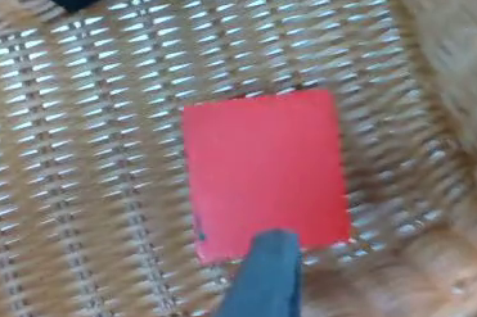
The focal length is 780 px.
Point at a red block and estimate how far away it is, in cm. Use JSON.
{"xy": [262, 154], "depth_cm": 25.6}
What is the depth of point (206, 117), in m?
0.259
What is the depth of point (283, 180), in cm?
25.4
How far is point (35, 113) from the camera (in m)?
0.413
